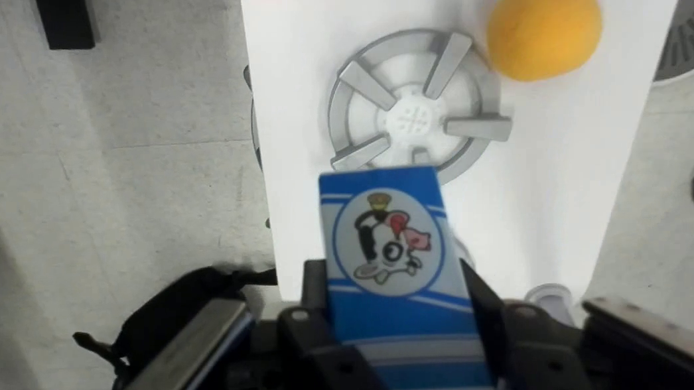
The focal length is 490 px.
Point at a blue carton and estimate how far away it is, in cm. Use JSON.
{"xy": [401, 314], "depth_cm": 13.3}
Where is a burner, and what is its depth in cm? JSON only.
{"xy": [416, 90], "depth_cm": 36.9}
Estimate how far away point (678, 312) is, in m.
1.026
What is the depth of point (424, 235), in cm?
14.4
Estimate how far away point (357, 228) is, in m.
0.148
